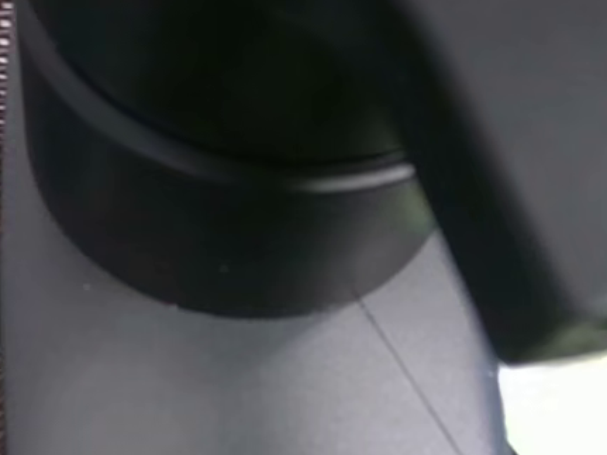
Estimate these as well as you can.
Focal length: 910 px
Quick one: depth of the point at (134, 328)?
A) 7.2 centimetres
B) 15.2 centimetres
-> A)
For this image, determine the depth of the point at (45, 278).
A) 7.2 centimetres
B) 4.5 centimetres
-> A)
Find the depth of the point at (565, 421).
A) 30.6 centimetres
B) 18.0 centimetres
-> A)
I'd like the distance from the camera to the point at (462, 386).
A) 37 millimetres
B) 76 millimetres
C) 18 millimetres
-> B)
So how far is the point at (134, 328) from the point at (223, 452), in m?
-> 0.012 metres
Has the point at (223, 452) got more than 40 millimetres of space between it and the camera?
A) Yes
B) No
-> A)
